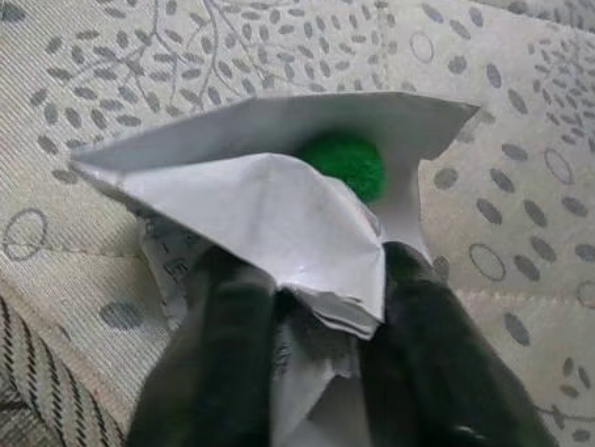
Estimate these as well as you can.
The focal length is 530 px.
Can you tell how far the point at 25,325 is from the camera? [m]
0.092

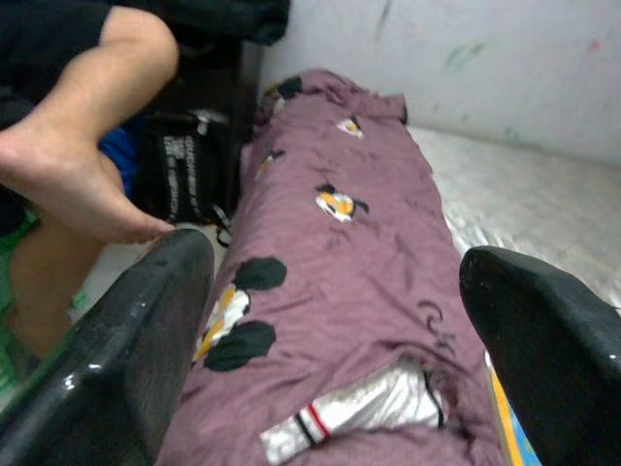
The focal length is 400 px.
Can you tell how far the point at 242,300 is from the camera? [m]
0.582

